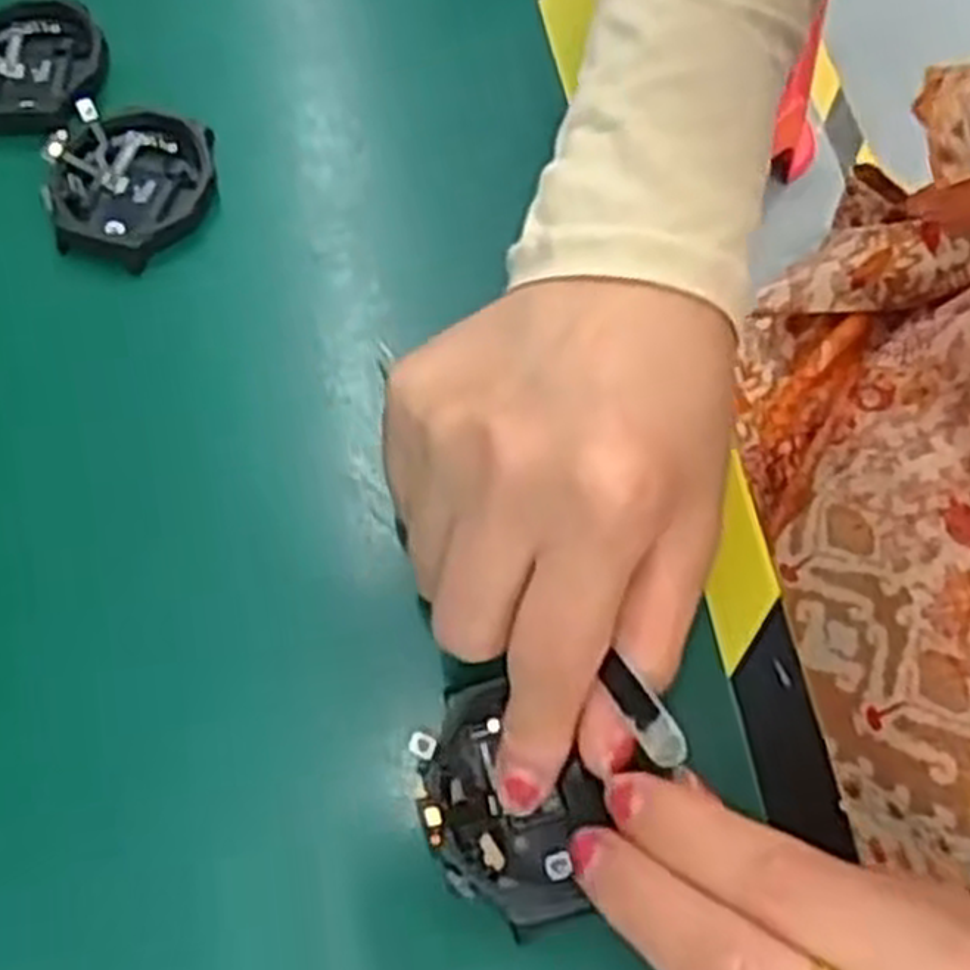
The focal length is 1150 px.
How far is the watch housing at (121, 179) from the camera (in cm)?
34.8
